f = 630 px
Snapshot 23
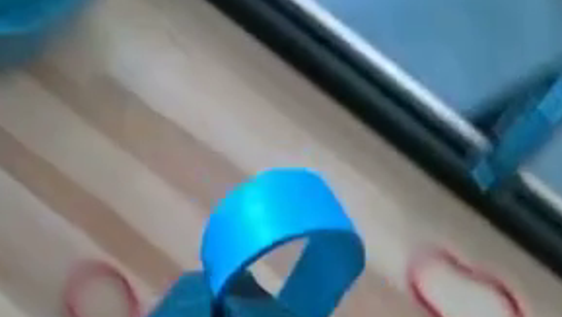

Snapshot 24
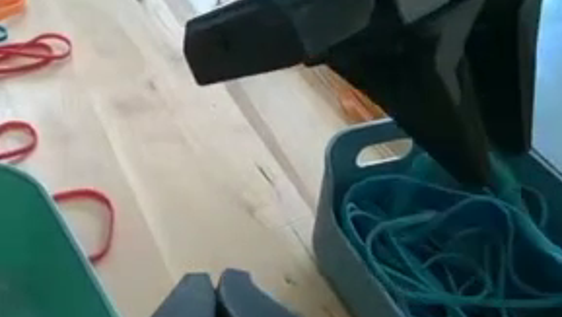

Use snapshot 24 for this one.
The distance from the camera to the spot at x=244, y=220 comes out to 32.5 cm.
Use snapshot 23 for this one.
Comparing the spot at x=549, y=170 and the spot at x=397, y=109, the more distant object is the spot at x=549, y=170.
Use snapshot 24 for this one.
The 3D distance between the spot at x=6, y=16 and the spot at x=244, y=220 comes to 23.1 cm.
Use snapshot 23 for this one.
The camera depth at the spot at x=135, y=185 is 29.2 cm.
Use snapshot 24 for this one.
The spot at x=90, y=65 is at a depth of 39.4 cm.
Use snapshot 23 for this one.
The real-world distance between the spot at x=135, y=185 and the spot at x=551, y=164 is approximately 143.8 cm.
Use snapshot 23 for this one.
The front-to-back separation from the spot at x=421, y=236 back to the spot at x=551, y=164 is 122.5 cm.
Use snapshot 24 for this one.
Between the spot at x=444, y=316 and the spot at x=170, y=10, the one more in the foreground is the spot at x=444, y=316.
